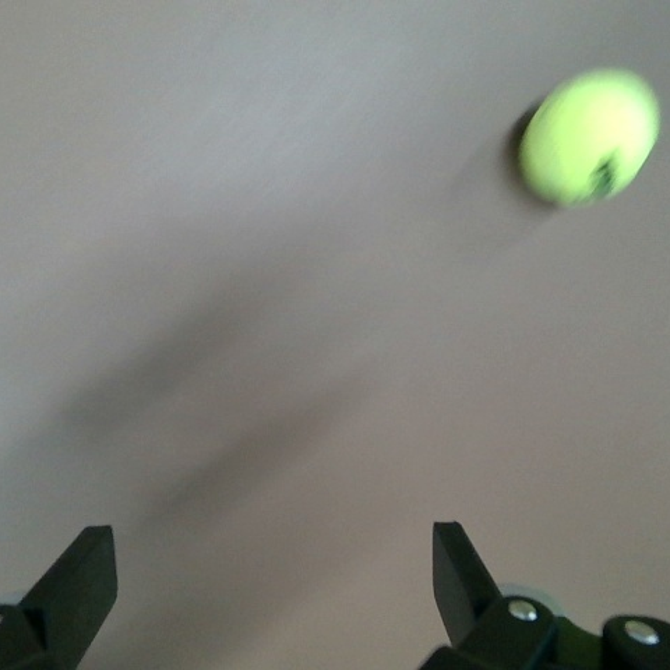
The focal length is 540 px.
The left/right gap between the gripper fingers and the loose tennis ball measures 16.5 cm to the right.
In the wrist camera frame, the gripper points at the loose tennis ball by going up.
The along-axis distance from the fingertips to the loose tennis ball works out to 14.6 cm.
